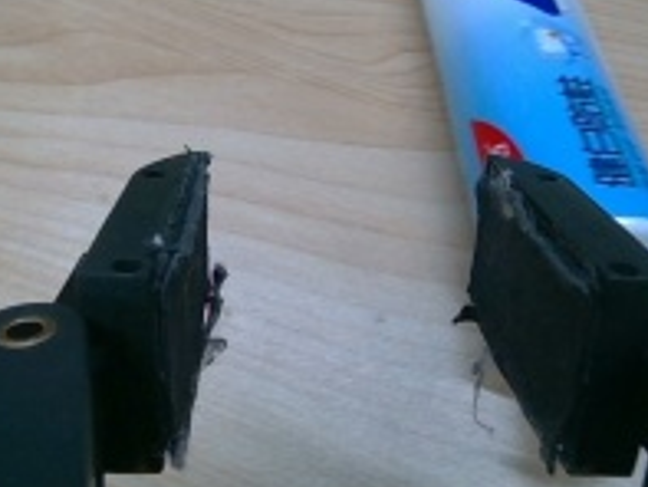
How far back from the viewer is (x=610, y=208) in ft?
0.423

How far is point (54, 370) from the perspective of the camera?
0.214 ft

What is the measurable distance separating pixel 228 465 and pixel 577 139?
0.300 ft

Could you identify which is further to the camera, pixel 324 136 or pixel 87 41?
pixel 87 41

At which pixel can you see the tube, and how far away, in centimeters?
(534, 41), 15.8 centimeters

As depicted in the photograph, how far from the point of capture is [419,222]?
0.564ft

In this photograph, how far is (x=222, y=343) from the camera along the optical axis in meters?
0.152

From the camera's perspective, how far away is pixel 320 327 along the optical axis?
156 mm

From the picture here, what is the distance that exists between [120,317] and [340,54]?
0.146m

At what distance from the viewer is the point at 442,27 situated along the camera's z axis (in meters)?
0.181

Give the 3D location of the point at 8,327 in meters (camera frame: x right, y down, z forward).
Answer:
(-0.032, 0.008, 0.071)

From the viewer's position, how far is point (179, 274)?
0.271 feet

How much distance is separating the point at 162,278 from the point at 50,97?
139mm

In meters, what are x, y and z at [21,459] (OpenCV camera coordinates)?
(-0.024, 0.017, 0.056)

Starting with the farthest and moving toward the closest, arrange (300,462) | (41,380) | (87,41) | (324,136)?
(87,41), (324,136), (300,462), (41,380)

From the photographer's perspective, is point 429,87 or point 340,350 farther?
point 429,87

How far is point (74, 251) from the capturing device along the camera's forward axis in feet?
0.545
